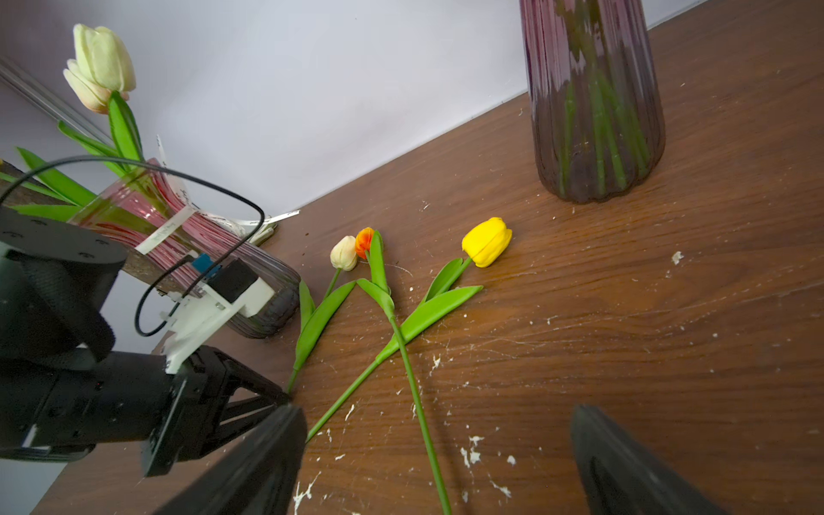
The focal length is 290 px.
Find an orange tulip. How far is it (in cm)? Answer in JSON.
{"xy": [365, 239], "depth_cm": 37.9}
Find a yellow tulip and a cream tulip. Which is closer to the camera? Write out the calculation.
Yellow tulip: pixel (485, 241), depth ~ 25.7 cm
Cream tulip: pixel (344, 252), depth ~ 38.5 cm
Comparison: 25.7 < 38.5
Closer: yellow tulip
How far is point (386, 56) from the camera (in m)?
0.48
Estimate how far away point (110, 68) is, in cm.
25.4
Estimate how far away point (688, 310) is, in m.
0.18
